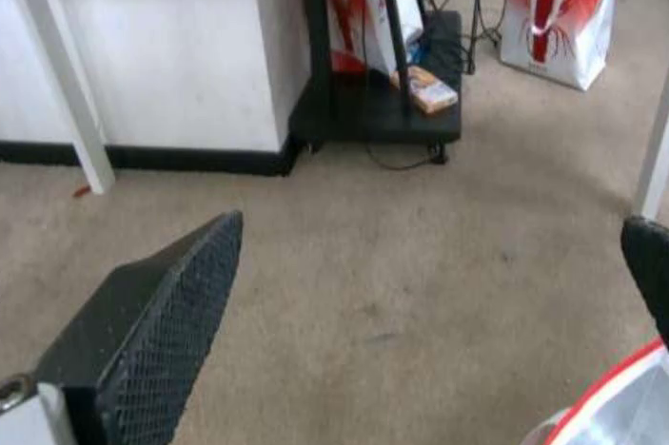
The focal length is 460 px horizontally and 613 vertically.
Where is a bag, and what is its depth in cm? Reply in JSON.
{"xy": [559, 15], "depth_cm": 130.2}
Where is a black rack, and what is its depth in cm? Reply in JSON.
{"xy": [356, 107], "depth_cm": 115.0}
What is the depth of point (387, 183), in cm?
107.2
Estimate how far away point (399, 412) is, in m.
0.68
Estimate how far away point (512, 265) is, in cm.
88.1
